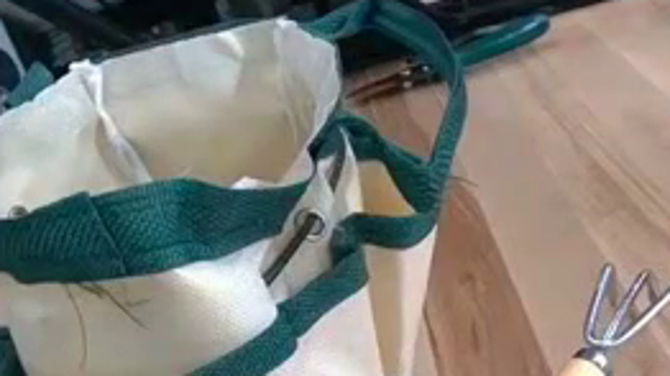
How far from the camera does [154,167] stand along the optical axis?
0.359 m

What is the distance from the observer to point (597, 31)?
2.150 feet

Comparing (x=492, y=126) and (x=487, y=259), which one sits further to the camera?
(x=492, y=126)

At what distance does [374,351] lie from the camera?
0.784 ft

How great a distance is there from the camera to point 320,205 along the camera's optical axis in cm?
22.4

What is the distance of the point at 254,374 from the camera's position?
8.02 inches

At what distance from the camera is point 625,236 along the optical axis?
1.294ft

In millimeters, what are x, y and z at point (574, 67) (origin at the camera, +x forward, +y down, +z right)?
(604, -85, 173)

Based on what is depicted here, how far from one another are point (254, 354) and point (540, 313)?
7.55 inches

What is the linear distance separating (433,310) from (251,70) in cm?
13.7

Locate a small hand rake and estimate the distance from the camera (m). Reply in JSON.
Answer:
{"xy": [604, 349], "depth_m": 0.301}

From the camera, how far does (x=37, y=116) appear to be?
0.319m

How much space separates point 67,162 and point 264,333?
16.0 centimetres

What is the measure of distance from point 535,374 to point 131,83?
204 mm

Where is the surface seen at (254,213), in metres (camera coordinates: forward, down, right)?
(0.203, 0.007, -0.020)

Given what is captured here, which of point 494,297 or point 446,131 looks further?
point 494,297

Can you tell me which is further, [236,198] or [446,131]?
[446,131]

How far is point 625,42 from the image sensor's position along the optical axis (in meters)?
0.624
